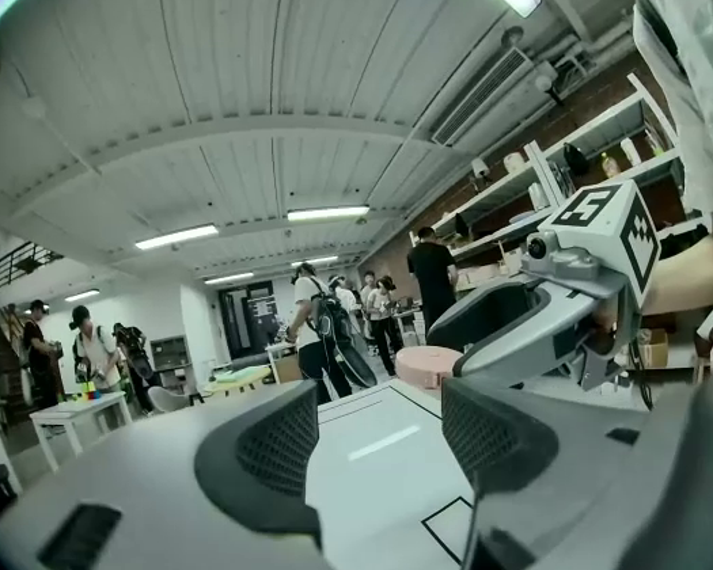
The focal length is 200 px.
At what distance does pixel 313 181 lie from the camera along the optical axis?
9.098ft

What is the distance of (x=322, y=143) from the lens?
2.07m

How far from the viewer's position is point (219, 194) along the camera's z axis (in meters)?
2.45

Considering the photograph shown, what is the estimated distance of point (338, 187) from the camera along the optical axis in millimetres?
3078

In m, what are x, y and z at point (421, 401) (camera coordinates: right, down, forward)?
(0.178, 0.331, 0.518)

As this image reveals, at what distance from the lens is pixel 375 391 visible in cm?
66.8

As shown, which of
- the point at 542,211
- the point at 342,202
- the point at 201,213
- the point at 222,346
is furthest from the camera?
the point at 222,346

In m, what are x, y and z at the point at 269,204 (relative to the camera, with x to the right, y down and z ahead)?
(-1.394, -1.267, 3.052)

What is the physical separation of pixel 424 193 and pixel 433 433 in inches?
163.07

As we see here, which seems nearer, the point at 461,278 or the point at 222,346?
the point at 461,278

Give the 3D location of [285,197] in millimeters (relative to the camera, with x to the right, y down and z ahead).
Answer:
(-1116, -1352, 3009)

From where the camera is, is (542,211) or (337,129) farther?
(337,129)

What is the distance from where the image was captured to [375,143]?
2.21 meters

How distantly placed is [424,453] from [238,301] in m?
5.11

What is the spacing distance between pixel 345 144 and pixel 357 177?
0.73 metres

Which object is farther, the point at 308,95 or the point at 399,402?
the point at 308,95

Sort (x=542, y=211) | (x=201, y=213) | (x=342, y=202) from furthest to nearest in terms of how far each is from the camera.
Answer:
(x=342, y=202)
(x=201, y=213)
(x=542, y=211)

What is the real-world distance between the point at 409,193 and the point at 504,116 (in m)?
2.24

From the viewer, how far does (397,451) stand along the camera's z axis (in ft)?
1.14

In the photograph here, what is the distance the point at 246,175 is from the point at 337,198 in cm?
154.8

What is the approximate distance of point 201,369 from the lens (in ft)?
12.72

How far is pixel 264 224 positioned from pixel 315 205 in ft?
3.19

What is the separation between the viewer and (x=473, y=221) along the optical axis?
8.474ft
